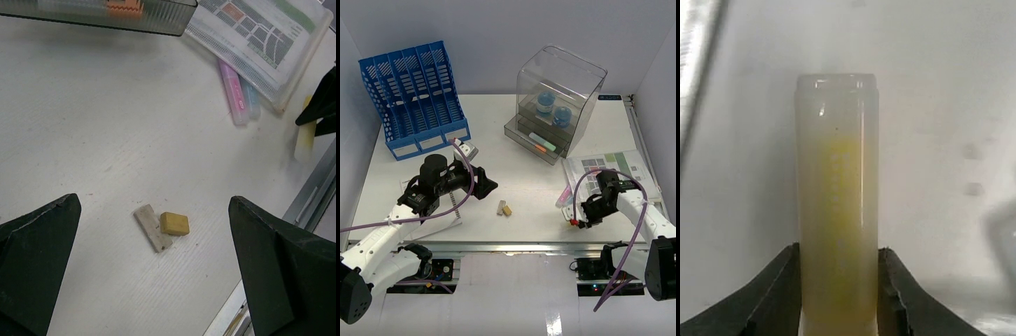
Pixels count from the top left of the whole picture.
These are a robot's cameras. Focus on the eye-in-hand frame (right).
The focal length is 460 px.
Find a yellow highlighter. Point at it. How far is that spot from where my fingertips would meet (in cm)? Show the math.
Where the fingertips would meet: at (839, 259), depth ≈ 14.9 cm
Yellow highlighter: at (837, 260), depth ≈ 13.4 cm
Ahead = object depth − fingertip depth = 13.4 − 14.9 = -1.5 cm
Right of the fingertips ≈ 0.0 cm
Down from the fingertips ≈ -0.1 cm
Total distance = √(ahead² + right² + down²) = √((-1.5)² + 0.0² + (-0.1)²) = 1.5 cm
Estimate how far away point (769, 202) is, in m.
0.172
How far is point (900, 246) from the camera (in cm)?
18.5
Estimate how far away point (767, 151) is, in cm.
16.7
